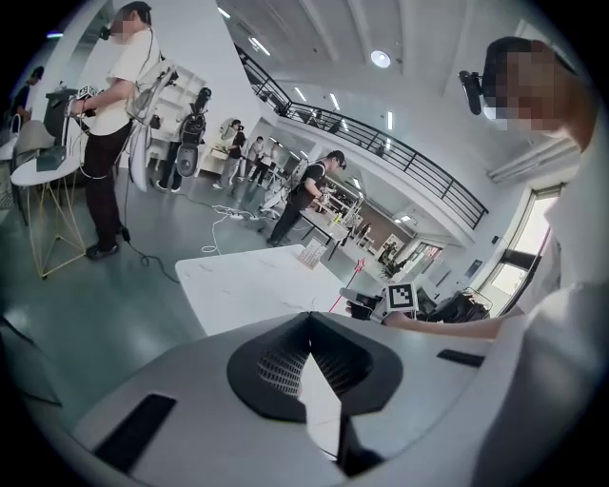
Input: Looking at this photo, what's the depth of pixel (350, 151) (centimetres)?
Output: Roughly 372.8 cm.
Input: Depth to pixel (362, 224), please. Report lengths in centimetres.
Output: Roughly 502.6 cm.
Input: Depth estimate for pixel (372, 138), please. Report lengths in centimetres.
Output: Roughly 362.3 cm.
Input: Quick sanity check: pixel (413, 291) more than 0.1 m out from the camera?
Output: Yes.
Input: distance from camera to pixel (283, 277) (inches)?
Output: Roughly 22.0 in.
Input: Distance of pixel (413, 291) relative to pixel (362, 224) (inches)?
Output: Roughly 201.9 in.
